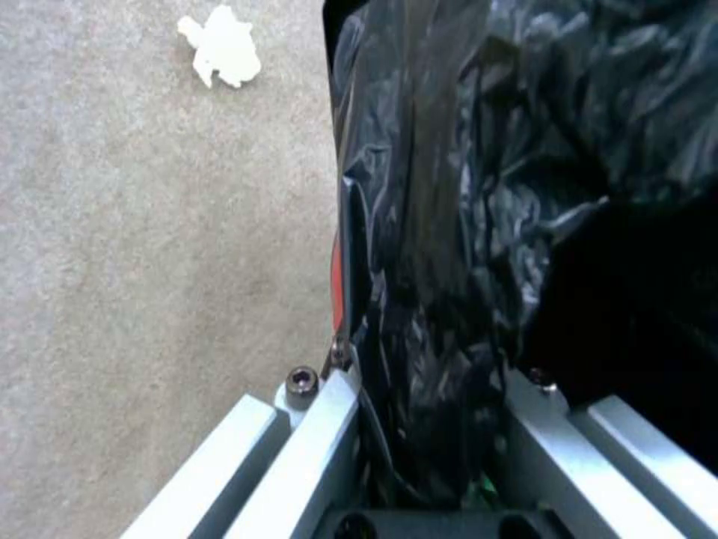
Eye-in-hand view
Pixel 508,160 — depth?

64 mm

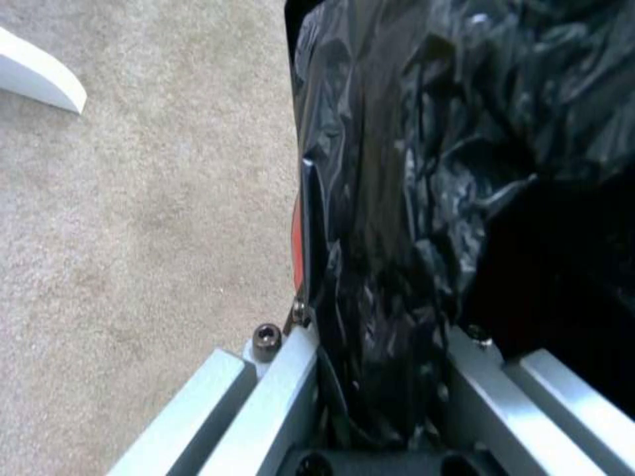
The bag at 410,198 — depth?

90 mm

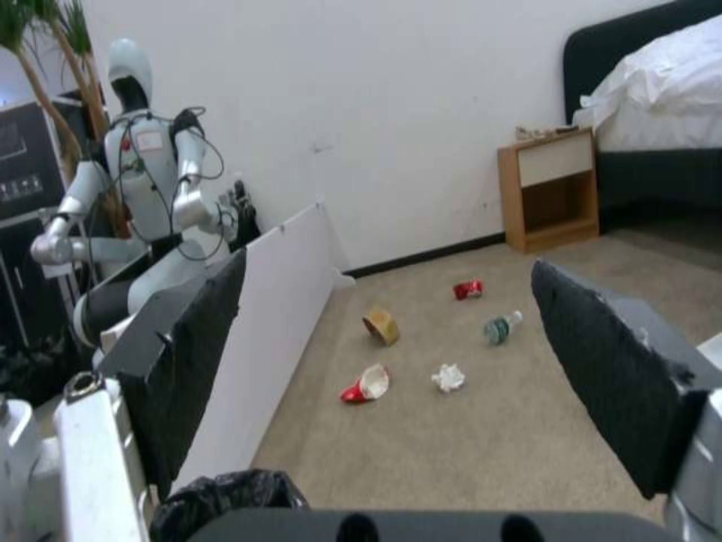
The liner at 226,492 — depth?

473 mm

